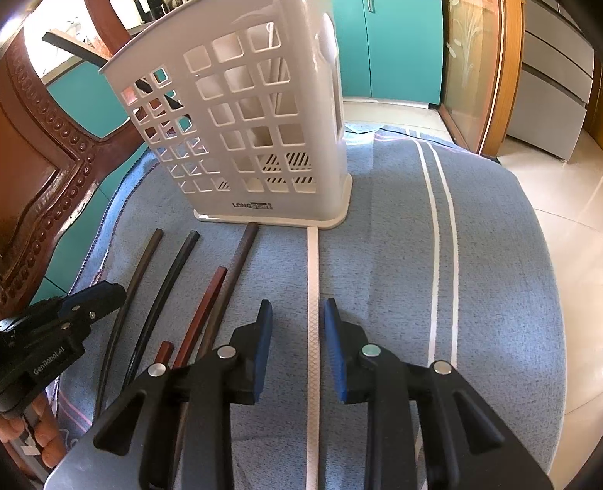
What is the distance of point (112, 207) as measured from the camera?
7.74 inches

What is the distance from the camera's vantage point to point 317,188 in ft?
0.448

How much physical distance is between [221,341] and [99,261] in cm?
17.4

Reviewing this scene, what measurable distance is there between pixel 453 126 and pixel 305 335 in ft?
4.188

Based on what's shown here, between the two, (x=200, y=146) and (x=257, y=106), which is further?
(x=200, y=146)

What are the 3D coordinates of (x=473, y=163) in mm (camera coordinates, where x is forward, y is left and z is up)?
(161, -152, 72)

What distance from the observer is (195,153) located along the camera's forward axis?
0.133m

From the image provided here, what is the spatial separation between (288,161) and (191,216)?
118mm

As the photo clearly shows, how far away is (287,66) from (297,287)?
0.116 meters

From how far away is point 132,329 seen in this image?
138mm

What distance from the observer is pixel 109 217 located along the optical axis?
0.194 meters

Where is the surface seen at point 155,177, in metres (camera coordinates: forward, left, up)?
(0.220, 0.162, 0.075)

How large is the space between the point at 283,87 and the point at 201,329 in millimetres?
140

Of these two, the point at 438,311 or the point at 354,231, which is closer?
the point at 438,311

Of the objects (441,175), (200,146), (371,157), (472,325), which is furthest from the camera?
(371,157)

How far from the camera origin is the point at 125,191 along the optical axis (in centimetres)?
20.2

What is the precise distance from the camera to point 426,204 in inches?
5.80

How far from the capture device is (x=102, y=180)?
6.72 inches

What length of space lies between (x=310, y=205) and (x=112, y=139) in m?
0.220

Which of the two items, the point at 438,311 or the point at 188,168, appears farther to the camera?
the point at 188,168

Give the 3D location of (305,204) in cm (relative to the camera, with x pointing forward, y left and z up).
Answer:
(15.0, -0.3, 2.6)

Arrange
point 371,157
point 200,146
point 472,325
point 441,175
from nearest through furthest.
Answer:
point 472,325
point 200,146
point 441,175
point 371,157

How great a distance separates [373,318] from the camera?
0.387ft
